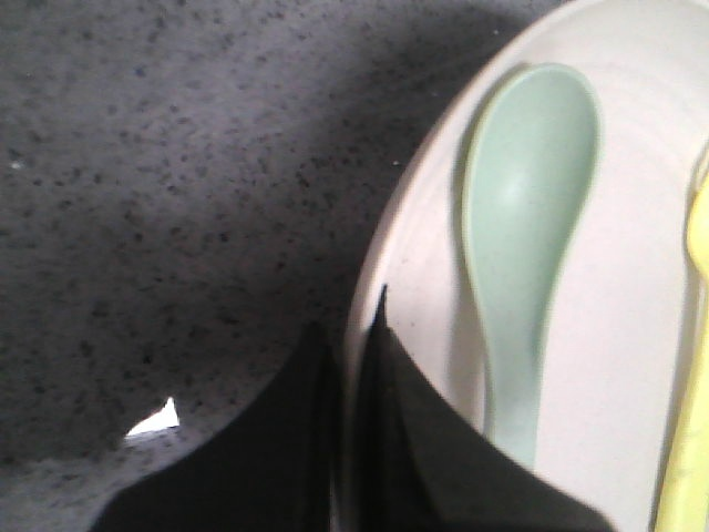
Question: What distance is point (482, 345) from the camera at (cm)? A rough figure will do.
Answer: I'd estimate 17 centimetres.

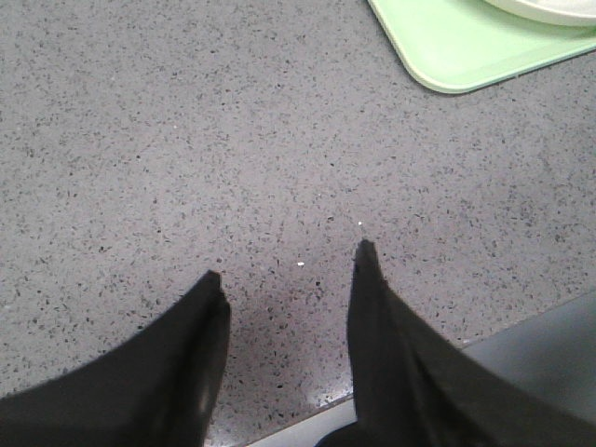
Question: What distance is point (252, 419) from the camera at (cm)? A rough figure will do.
Answer: I'd estimate 24 centimetres.

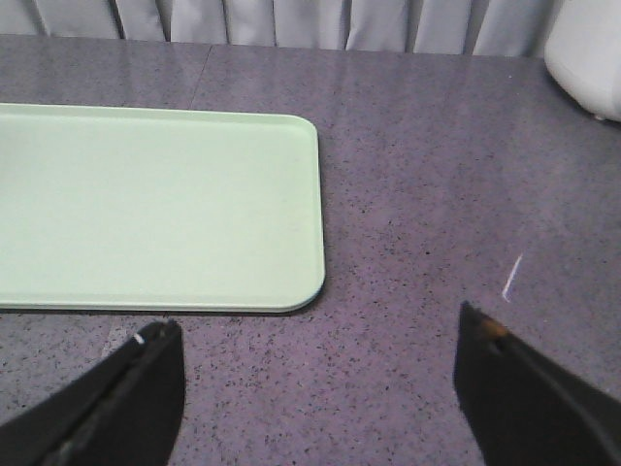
Question: What distance is point (126, 426) from the camera at (cm)? A rough figure will do.
Answer: I'd estimate 9 centimetres.

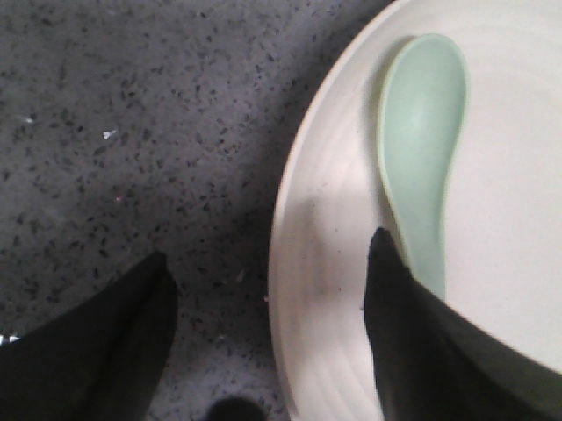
Question: What distance is point (351, 145) from the camera at (cm)? A rough figure will do.
Answer: I'd estimate 17 centimetres.

